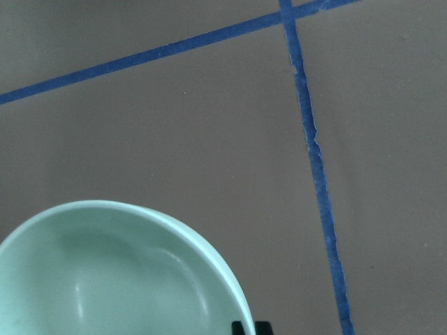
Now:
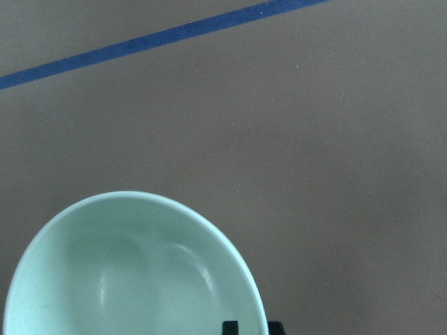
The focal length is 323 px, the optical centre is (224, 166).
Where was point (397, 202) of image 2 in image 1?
[247, 183]
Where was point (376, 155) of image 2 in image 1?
[235, 153]
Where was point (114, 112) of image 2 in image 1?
[64, 126]
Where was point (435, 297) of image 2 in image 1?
[271, 241]
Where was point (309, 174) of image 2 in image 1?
[195, 167]
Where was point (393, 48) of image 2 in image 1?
[243, 80]
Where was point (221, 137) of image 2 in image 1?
[137, 143]
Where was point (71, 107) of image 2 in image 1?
[34, 123]
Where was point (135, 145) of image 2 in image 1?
[81, 149]
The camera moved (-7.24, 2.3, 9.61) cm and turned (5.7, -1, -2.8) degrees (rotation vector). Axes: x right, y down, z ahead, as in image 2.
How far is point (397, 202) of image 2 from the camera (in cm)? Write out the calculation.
Same point in image 1: (247, 183)
Lens distortion: small
Corrected for the turn = (247, 183) rotated by (-5.7, 1, 2.8) degrees = (251, 217)
Parallax in x = 251 − 397 = -146 px
Pixels from centre = 251 − 224 = 27 px
Depth = (focal length × move right − pixels from centre × move ahead) / parallax = (323 × (-7.24) − 27 × 9.61) / (-146) = (-2338.52 − 259.47) / (-146) = -2597.99 / (-146) = 17.8 cm
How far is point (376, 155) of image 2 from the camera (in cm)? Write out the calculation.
Same point in image 1: (235, 153)
Lens distortion: small
Corrected for the turn = (235, 153) rotated by (-5.7, 1, 2.8) degrees = (241, 186)
Parallax in x = 241 − 376 = -135 px
Pixels from centre = 241 − 224 = 17 px
Depth = (focal length × move right − pixels from centre × move ahead) / parallax = (323 × (-7.24) − 17 × 9.61) / (-135) = (-2338.52 − 163.37) / (-135) = -2501.89 / (-135) = 18.5 cm
